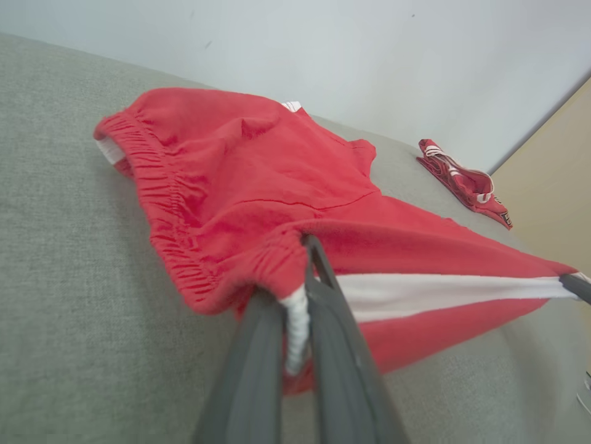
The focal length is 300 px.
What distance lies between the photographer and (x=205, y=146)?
0.208m

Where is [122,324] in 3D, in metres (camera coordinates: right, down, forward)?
(-0.077, 0.046, 0.126)

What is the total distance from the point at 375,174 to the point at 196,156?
10.77 inches

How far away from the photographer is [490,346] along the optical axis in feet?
0.857

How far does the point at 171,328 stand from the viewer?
0.444ft

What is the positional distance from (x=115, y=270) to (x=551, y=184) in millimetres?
1370

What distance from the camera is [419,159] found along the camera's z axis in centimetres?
56.3

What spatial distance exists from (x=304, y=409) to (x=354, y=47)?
0.682 meters

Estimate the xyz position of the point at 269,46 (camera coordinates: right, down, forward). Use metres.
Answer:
(-0.047, -0.324, 0.558)

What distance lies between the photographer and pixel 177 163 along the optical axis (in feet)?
0.596

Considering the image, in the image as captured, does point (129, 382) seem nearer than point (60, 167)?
Yes

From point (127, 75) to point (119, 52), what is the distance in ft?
0.808

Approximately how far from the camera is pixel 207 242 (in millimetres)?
158

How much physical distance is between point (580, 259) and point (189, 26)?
4.268 ft

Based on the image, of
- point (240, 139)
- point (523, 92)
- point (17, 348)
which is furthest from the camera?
point (523, 92)

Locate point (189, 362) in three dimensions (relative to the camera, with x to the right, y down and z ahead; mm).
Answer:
(-48, 64, 130)

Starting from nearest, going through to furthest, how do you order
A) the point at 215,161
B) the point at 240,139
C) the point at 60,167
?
1. the point at 60,167
2. the point at 215,161
3. the point at 240,139

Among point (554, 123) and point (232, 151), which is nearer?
point (232, 151)

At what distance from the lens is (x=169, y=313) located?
13.9 cm

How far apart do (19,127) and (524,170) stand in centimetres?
143.1

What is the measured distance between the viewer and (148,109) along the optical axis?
0.191m

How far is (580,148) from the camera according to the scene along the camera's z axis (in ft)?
3.298

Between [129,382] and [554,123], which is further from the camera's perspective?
[554,123]
